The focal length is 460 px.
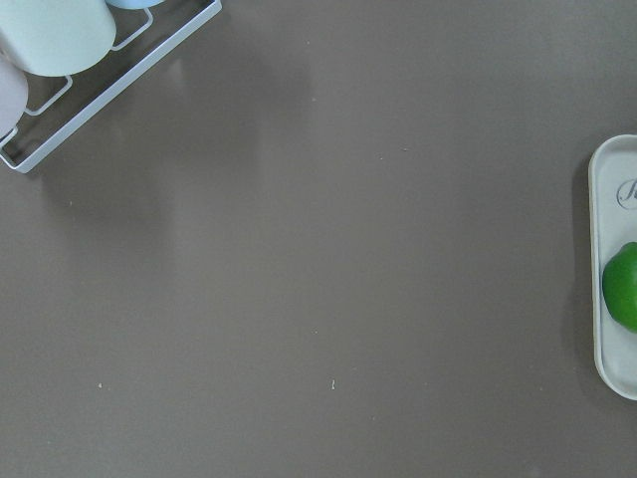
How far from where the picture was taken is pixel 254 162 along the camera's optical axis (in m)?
0.395

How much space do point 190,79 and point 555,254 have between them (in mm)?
348

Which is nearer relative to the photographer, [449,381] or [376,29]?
[449,381]

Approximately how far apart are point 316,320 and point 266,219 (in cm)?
9.4

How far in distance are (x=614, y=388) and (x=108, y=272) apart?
423 mm

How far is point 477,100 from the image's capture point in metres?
0.408

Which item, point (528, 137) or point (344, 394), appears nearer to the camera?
point (344, 394)

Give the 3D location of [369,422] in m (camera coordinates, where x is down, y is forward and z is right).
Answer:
(0.147, 0.376, 0.041)

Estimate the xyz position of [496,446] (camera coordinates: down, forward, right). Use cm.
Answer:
(16.7, 37.7, 14.5)

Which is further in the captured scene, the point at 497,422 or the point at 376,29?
the point at 376,29

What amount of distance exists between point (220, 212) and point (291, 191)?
0.062m

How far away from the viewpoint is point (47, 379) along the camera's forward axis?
37.0 centimetres

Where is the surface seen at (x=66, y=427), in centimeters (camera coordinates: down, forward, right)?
(14.8, 36.7, -20.1)

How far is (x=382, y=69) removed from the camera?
0.408 metres

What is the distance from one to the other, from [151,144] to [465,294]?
29.4 centimetres

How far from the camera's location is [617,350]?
38.7cm

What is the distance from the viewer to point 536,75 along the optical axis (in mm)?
413

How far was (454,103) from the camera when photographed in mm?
407

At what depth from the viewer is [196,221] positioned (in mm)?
388

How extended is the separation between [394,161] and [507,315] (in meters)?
0.160

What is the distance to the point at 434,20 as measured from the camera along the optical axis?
41.5 cm
